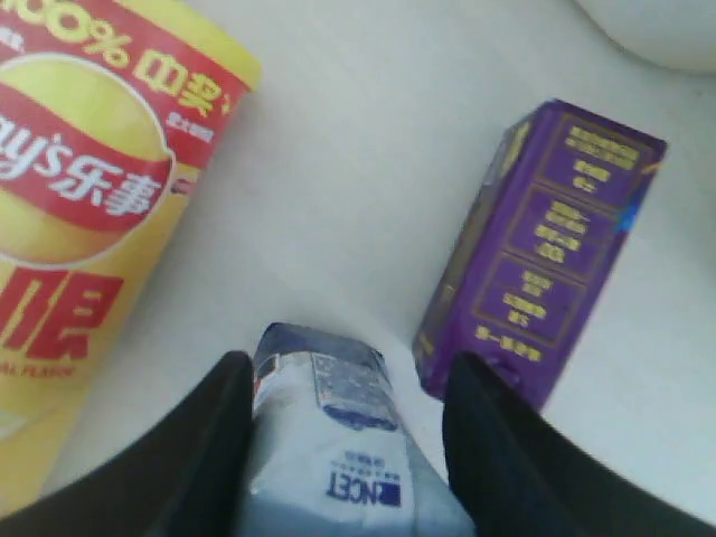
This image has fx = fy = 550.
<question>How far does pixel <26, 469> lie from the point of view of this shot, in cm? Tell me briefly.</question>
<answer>It's roughly 15.8 cm from the lens.</answer>
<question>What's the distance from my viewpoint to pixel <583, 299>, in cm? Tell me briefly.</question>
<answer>Close to 14.8 cm.</answer>
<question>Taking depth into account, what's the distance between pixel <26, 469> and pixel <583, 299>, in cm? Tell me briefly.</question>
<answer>About 16.2 cm.</answer>
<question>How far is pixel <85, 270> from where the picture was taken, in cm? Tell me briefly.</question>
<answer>13.9 cm from the camera.</answer>
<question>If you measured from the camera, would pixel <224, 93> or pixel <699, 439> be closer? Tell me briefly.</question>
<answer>That would be pixel <224, 93>.</answer>
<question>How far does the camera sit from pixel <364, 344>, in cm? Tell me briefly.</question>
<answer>Somewhere near 19.5 cm.</answer>
